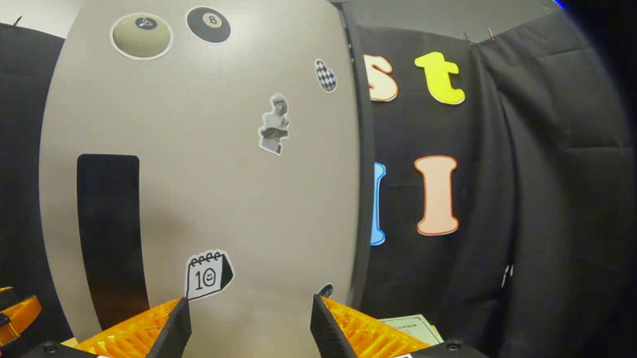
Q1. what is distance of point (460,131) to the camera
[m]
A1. about 0.203 meters

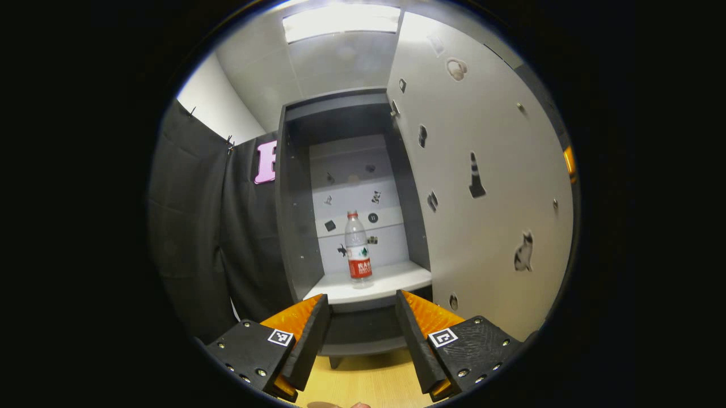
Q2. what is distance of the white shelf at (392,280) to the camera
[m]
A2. about 0.457 meters

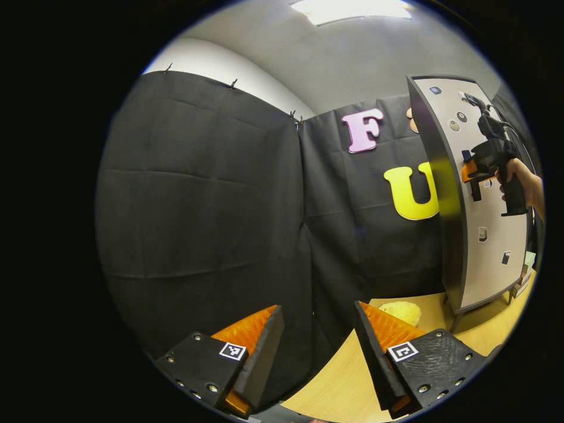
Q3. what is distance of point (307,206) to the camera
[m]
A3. about 1.312 meters

